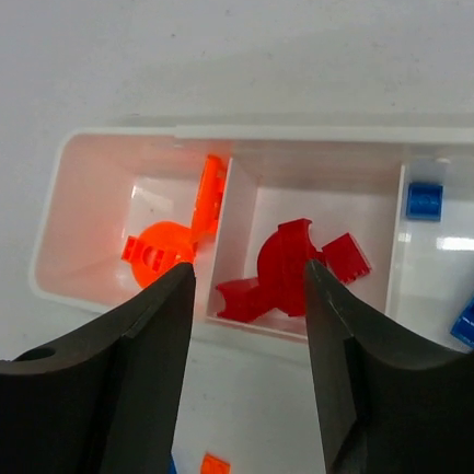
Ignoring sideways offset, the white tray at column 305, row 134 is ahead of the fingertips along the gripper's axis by 68 mm.
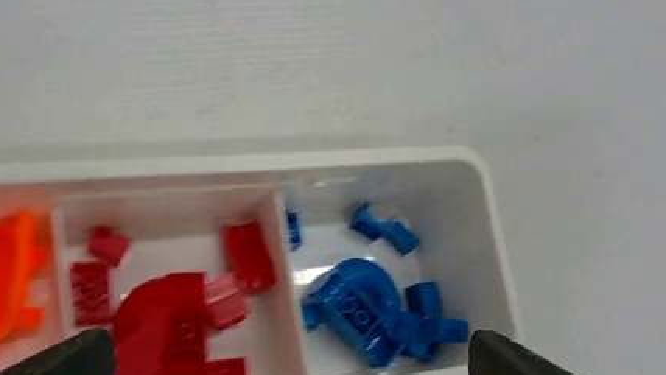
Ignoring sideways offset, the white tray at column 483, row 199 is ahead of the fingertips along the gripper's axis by 111 mm.
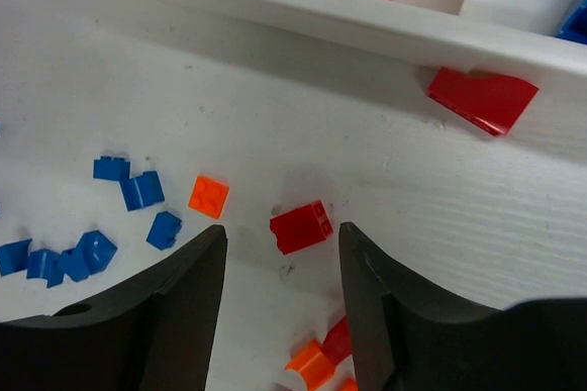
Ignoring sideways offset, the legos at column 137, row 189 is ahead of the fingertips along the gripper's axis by 39 mm.
